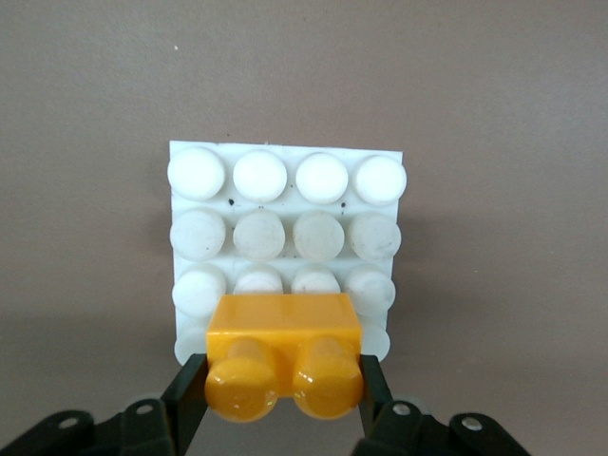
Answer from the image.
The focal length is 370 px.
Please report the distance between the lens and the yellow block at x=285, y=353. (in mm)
148 mm
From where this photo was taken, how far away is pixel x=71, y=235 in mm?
201 mm
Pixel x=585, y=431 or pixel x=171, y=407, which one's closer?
pixel x=171, y=407
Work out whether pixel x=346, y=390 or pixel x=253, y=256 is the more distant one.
pixel x=253, y=256
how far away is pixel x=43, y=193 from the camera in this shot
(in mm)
194 mm
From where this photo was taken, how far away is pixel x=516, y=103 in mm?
212 mm
